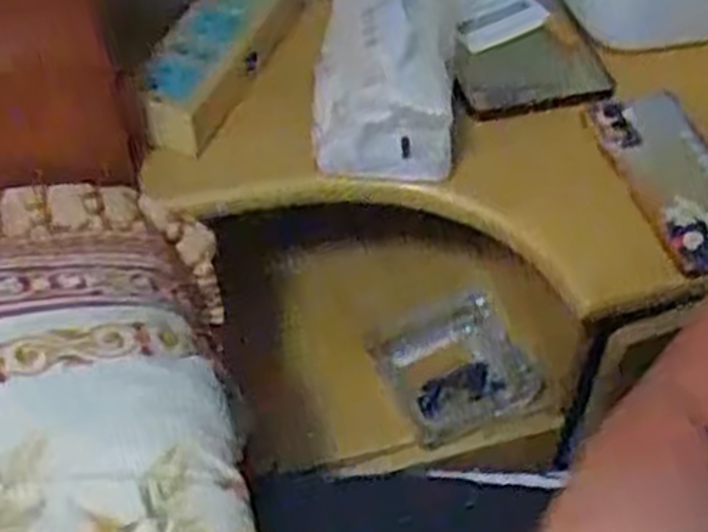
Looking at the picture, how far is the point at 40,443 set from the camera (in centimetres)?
52.2

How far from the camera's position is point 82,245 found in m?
0.625

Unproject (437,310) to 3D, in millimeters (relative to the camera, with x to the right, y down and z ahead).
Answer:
(67, 36, 826)

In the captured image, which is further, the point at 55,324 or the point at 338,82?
the point at 338,82

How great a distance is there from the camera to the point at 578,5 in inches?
32.05

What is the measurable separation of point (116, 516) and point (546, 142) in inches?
19.59

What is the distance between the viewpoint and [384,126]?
0.686 metres

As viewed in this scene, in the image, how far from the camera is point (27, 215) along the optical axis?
2.093ft

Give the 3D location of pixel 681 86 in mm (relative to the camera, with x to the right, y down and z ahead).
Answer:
(264, -144, 828)

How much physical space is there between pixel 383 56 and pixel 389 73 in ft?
0.044

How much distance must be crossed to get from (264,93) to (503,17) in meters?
0.200

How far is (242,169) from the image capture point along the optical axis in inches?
35.32

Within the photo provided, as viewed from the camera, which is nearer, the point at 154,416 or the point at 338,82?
the point at 154,416

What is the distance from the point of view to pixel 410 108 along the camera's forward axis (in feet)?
2.235

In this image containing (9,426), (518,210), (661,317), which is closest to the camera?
(9,426)

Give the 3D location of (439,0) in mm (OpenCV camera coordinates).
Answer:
(59, -179, 719)

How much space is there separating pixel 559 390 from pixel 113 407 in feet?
1.262

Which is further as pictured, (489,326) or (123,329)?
(489,326)

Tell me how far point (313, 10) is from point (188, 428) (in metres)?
0.426

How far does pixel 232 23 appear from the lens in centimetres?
79.6

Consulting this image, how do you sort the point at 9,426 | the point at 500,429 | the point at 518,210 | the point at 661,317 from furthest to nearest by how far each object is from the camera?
the point at 518,210
the point at 500,429
the point at 661,317
the point at 9,426

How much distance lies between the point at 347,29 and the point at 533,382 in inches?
11.56

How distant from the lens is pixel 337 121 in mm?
690
